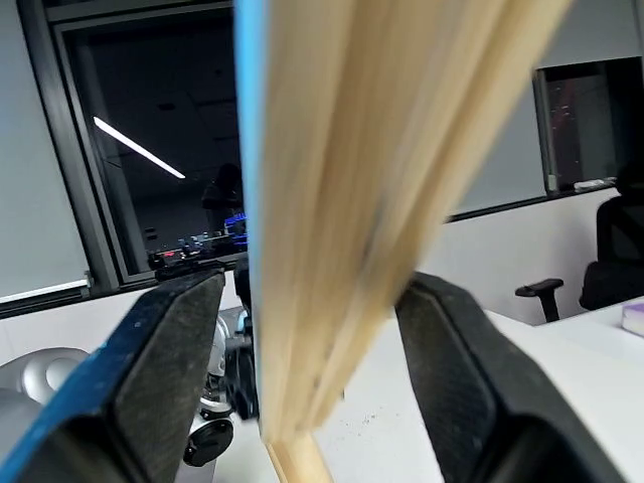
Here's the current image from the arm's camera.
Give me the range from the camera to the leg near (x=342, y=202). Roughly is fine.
0.07 m
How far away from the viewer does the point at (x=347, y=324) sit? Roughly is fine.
0.09 m
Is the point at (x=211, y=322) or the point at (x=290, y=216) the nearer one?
The point at (x=290, y=216)
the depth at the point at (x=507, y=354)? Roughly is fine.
0.06 m
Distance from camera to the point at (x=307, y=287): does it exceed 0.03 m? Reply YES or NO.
YES
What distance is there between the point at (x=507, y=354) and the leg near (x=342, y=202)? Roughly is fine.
0.04 m
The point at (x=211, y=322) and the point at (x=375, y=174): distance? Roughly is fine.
0.06 m
